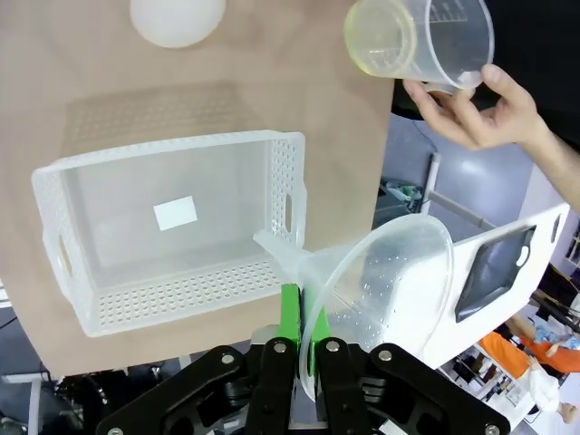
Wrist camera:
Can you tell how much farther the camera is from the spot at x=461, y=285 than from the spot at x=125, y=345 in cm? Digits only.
39.8
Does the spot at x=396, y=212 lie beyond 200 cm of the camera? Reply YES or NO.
NO.
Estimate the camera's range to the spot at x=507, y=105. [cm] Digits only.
24.9
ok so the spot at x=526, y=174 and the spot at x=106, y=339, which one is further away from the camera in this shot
spot at x=526, y=174
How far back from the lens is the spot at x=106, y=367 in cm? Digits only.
44.0
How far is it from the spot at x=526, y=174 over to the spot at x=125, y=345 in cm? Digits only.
344.0
